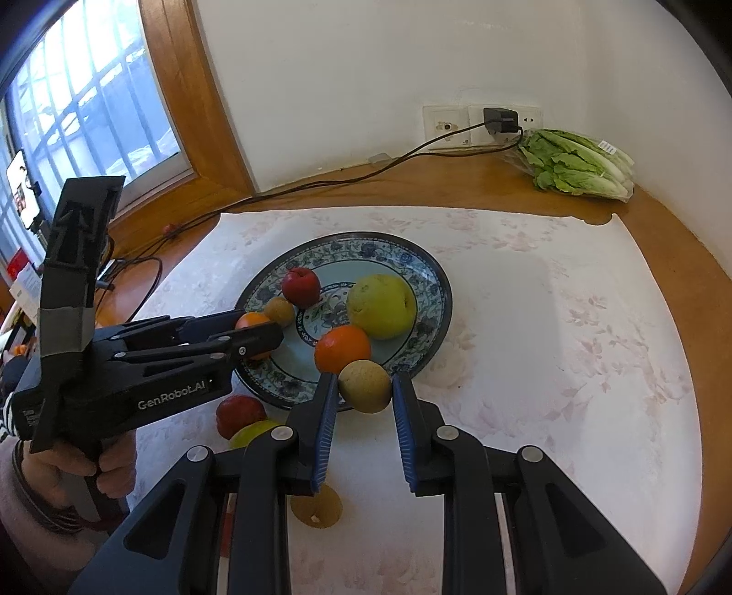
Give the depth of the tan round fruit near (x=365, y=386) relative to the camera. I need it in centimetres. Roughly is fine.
~11 cm
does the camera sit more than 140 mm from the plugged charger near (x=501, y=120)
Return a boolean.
true
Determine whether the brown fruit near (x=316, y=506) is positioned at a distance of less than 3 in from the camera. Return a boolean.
false
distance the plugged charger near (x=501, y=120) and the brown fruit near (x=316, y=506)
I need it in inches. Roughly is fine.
~21 in
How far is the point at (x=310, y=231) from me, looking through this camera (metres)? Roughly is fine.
~0.33 m
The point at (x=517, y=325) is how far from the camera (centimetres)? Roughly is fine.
~19 cm
